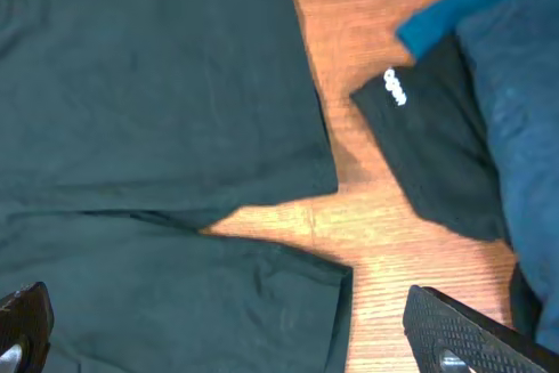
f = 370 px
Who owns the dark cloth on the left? I can't tell from the photo.
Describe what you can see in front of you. Dark greenish-grey fabric is spread over the left side of a wooden surface. On the right there is a black piece of fabric with a small white mark, next to some blue fabric. Parts of my gripper show at the bottom corners of the view.
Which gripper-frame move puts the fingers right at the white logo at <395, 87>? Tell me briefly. Looks like 12.2 cm right, 0.8 cm up and 21.5 cm forward.
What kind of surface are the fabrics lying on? They are lying on a light brown wooden surface with visible grain.
